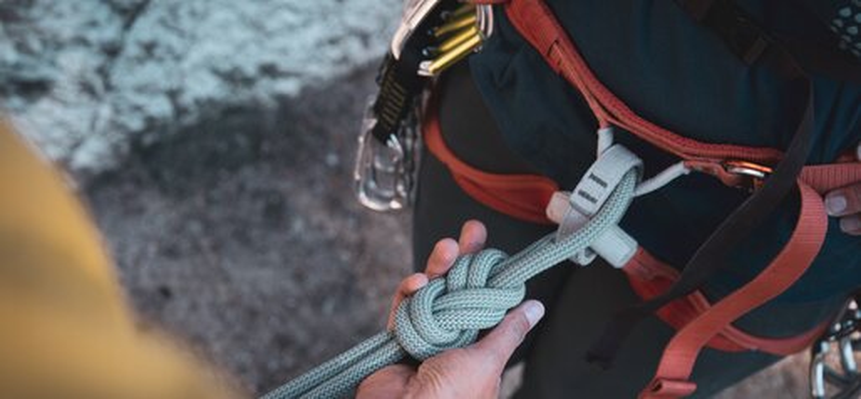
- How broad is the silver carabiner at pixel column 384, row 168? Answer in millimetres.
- Approximately 54 millimetres
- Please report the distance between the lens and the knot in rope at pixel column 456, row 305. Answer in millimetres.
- Approximately 836 millimetres
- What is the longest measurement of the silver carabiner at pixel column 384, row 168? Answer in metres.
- Approximately 0.096 metres
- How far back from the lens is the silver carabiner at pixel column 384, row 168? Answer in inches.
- Approximately 48.7 inches
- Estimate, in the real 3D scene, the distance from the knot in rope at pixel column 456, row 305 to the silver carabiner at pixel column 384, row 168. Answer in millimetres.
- Approximately 415 millimetres
